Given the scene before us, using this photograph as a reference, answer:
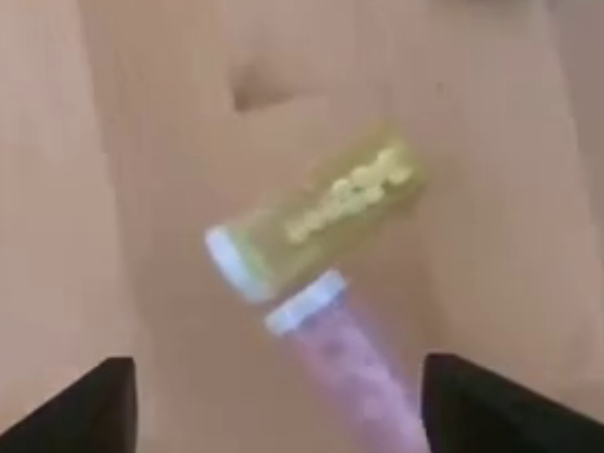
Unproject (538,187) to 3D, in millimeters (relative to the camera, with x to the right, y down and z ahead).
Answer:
(67, -11, 215)

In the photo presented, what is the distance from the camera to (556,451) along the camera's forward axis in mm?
76

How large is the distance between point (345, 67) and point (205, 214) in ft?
0.209

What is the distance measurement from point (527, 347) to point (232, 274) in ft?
0.291

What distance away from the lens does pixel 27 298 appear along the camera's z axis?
24.6 centimetres

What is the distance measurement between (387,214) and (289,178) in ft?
0.106

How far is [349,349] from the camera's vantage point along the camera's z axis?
0.724 feet

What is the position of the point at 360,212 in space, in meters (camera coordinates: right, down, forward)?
(0.017, -0.004, 0.224)

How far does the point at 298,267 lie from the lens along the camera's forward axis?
22.8cm

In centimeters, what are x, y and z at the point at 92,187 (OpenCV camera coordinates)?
(-7.3, -1.3, 24.1)

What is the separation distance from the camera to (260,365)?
0.229 meters

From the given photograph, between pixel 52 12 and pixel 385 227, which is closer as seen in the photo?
pixel 385 227

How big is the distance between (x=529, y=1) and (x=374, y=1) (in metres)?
0.044

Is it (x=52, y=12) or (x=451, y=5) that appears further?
(x=52, y=12)

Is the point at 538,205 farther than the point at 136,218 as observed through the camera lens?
No

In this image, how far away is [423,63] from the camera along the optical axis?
0.222 meters

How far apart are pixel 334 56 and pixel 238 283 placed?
77 millimetres

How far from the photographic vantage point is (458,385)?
0.096 m

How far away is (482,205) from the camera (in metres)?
0.218

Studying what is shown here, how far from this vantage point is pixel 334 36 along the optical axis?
0.744ft

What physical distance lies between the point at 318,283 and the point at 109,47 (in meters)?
0.107
